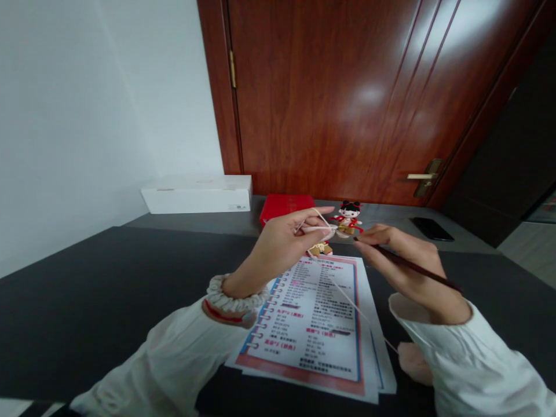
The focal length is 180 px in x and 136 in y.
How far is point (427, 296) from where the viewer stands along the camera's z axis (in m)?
0.146

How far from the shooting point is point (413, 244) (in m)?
0.141

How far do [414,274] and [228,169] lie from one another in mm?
893

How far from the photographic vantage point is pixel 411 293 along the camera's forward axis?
150mm

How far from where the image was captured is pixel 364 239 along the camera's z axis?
6.83 inches

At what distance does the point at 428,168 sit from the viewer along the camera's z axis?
715 mm

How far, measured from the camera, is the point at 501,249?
52.2cm

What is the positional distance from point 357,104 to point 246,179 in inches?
23.08

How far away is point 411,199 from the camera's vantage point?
83.4 cm

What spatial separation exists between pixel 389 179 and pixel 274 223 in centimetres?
81.2

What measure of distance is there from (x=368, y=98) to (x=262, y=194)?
70.0 cm

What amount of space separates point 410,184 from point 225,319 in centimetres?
94.2

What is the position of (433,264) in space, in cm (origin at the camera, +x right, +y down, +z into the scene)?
(12.9, 6.2, 13.6)

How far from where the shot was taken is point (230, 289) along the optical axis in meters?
0.190

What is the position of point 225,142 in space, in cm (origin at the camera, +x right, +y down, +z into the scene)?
(-22.5, -37.8, 82.8)

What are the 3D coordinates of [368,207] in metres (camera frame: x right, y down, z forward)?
(0.453, -0.008, 0.861)

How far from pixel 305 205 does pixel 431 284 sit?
54.3 centimetres

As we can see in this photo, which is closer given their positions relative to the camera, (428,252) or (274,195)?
(428,252)

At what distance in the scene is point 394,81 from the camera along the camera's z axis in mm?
581
